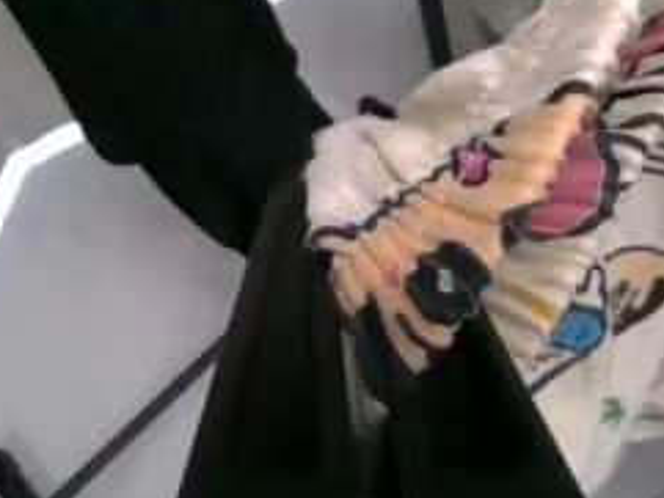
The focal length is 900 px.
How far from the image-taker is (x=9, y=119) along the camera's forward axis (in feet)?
4.004

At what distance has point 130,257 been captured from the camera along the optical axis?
1255mm

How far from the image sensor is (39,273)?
126.4cm

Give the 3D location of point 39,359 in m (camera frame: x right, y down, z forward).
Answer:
(-0.402, 0.153, 1.203)

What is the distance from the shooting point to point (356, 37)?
1.358m

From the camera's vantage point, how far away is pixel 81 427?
1.146 meters

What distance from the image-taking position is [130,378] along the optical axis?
1169 mm

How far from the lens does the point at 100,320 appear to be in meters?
1.215

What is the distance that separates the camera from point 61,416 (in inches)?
45.63

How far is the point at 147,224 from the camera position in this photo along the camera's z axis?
1.276 metres

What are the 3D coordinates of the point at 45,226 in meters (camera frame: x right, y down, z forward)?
(-0.429, -0.031, 1.303)

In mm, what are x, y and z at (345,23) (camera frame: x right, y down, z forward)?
(18, -346, 1370)
